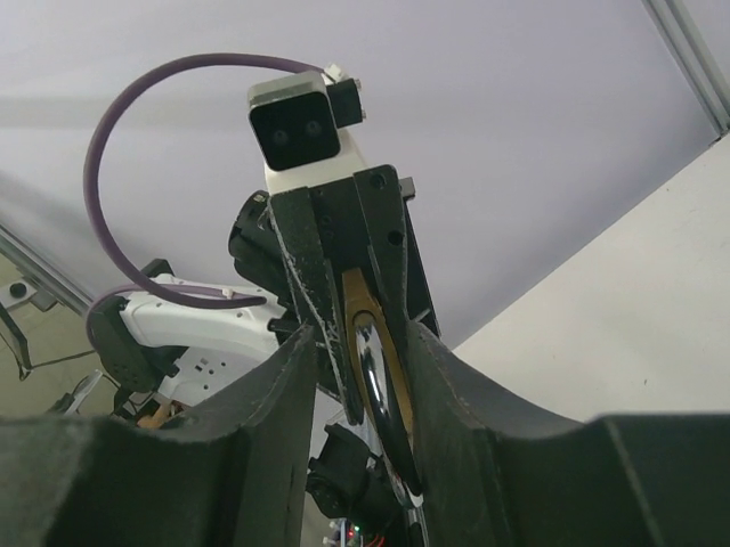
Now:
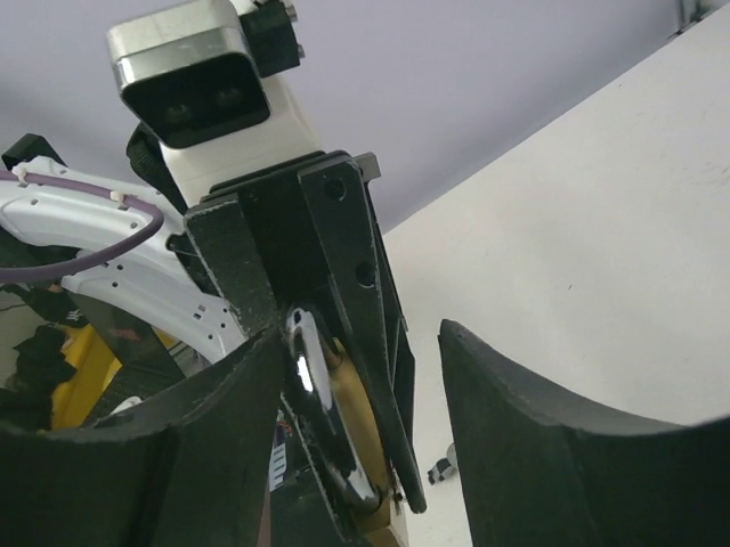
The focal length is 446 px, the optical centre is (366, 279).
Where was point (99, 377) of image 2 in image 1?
hidden
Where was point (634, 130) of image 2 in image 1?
[688, 224]
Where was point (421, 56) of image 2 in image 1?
[470, 185]
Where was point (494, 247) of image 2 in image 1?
[560, 348]
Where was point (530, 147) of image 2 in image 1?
[587, 253]
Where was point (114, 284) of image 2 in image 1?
[205, 387]
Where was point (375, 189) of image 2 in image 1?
[441, 306]
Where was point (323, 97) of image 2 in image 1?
hidden
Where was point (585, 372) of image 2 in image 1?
hidden
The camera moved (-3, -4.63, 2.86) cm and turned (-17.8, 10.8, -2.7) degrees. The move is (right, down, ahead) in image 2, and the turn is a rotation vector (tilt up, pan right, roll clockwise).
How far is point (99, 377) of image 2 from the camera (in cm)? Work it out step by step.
Same point in image 1: hidden, so can't triangulate
Estimated depth ≈ 229.1 cm
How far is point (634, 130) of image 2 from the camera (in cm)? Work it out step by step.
Same point in image 1: (688, 224)
Lens distortion: small
Corrected for the turn = (688, 224) rotated by (17.8, -10.8, 2.7) degrees = (599, 101)
Shift in x = 599 − 634 = -35 px
Pixels from centre = 599 − 366 = 233 px
Depth = (focal length × move right − pixels from centre × move ahead) ÷ shift = (446 × (-3) − 233 × 2.86) ÷ (-35) = (-1338 − 666.38) ÷ (-35) = -2004.38 ÷ (-35) = 57.3 cm
